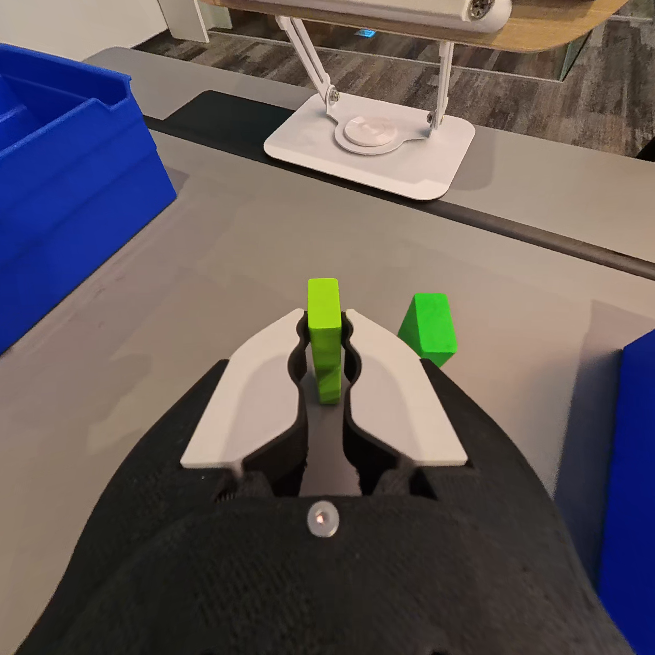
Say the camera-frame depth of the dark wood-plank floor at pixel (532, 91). approx. 1766 mm
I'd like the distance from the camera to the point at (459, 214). approx. 275 mm
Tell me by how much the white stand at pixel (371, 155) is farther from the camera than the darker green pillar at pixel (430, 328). approx. 200 mm
